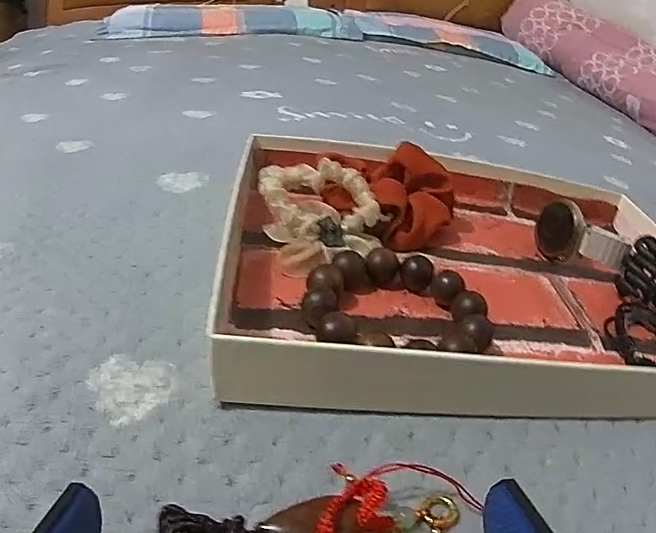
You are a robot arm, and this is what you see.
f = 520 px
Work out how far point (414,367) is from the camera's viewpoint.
18.9 cm
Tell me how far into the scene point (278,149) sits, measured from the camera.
38.1 cm
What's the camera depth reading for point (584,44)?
129.1 cm
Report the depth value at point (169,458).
17.3 cm
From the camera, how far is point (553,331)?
26.9 cm
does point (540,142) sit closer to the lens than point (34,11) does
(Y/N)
Y
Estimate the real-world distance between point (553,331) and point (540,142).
46.5 cm
